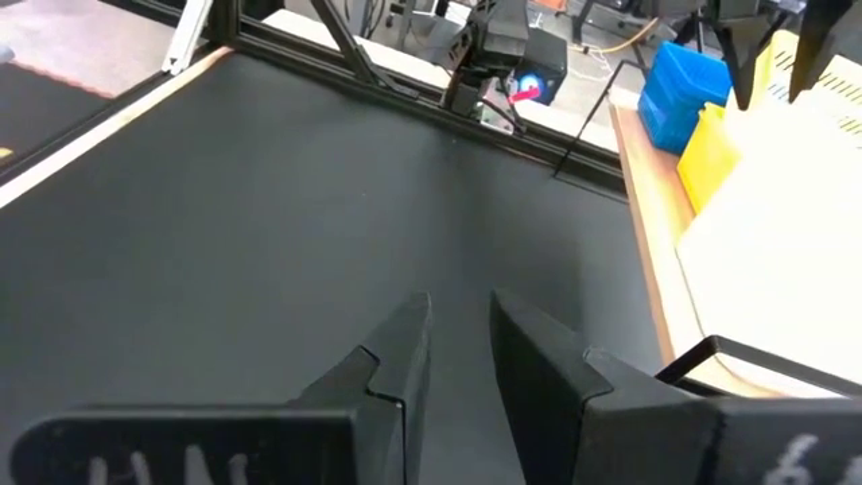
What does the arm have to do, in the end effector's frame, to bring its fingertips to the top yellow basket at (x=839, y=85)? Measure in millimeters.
Move the gripper 263mm right, 51mm up and 213mm forward.
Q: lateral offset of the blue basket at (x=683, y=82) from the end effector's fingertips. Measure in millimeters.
Estimate: 226mm right.
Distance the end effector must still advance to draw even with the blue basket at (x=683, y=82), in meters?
0.335m forward.
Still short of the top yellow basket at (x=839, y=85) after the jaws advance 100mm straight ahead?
yes
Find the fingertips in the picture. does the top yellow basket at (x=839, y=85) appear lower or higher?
The top yellow basket at (x=839, y=85) is higher in the picture.
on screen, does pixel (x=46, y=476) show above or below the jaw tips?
In the photo, pixel (x=46, y=476) is below the jaw tips.
